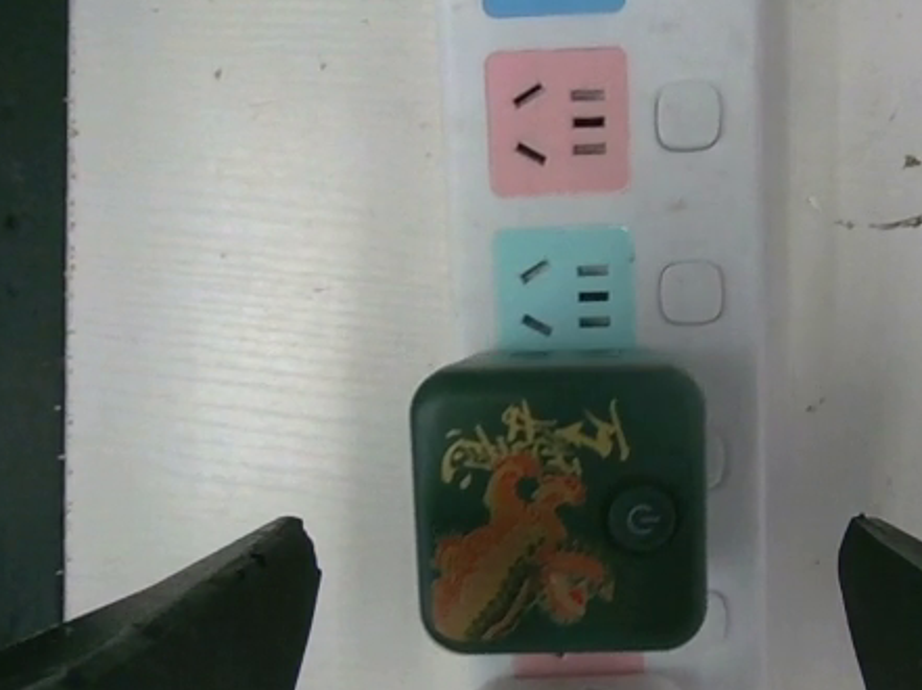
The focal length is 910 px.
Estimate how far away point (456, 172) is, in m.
0.22
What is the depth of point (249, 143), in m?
0.25
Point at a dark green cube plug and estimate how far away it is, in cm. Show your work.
Pixel: (557, 433)
Endpoints: (557, 353), (562, 654)
Size in the image = √((562 - 557)² + (654 - 353)²) = 301 px
True size ≈ 5.7 cm
Distance from the camera = focal length · true size / size in the image = 910 · 5.7 / 301 = 17.2 cm
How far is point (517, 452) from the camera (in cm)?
16.8
